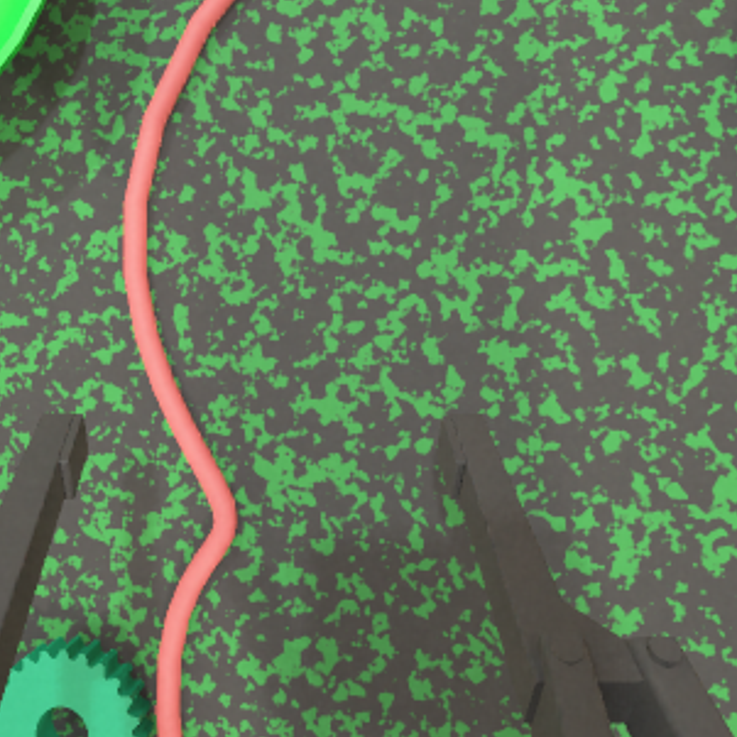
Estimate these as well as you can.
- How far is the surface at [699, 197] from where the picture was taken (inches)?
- 8.3in
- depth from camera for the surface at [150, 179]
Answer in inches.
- 8.6in
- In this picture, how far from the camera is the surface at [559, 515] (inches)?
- 8.7in
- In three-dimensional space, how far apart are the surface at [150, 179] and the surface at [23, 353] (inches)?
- 2.7in
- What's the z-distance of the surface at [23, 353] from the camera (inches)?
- 9.0in
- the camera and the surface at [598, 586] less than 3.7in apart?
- No
